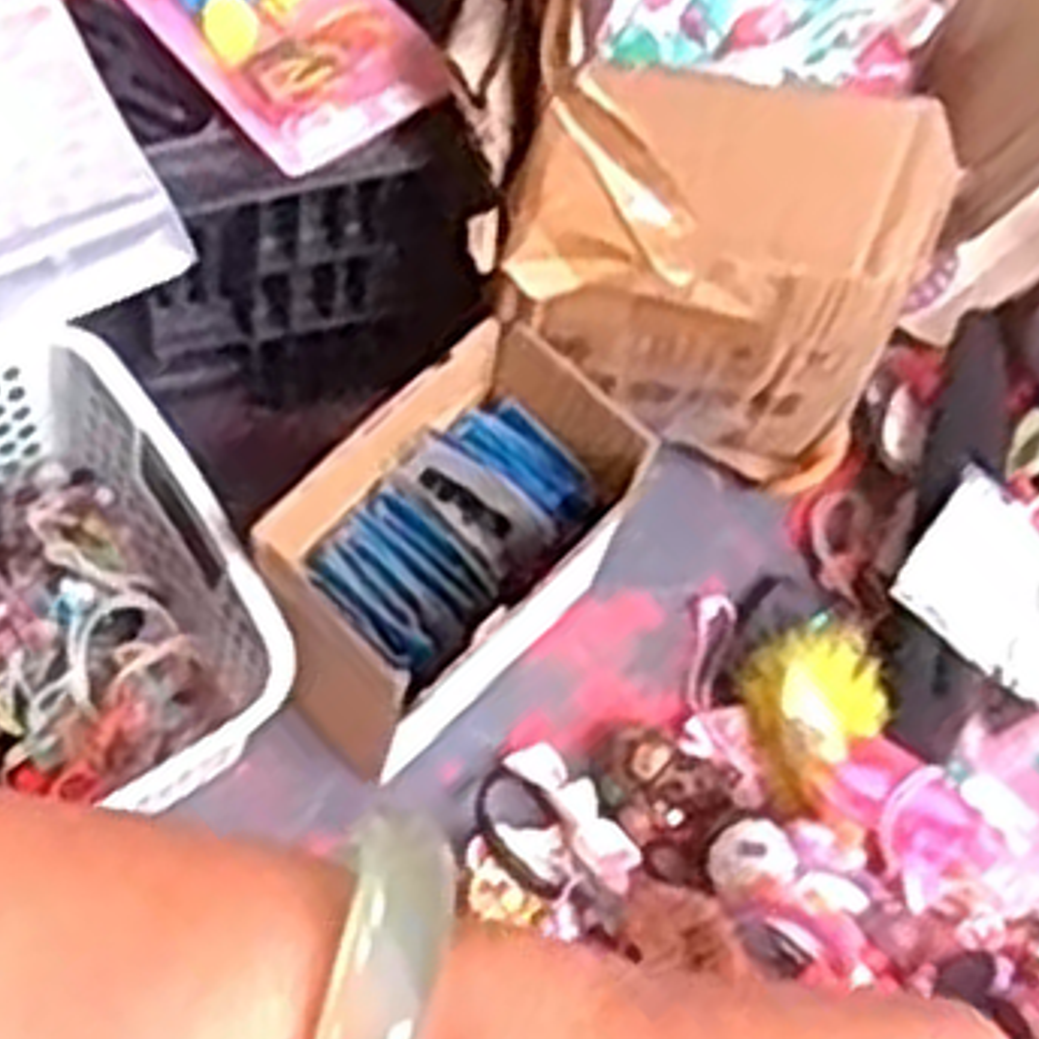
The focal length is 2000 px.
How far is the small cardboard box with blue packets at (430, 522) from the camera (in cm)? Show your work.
Edges: (612, 402), (300, 714)
Real span ~ 17.7 cm
Span in pixels = sqrt((612 - 300)**2 + (714 - 402)**2) = 441 px
Distance from the camera = focal length * real span / span in pixels = 2000 * 17.7 / 441 = 80.3 cm
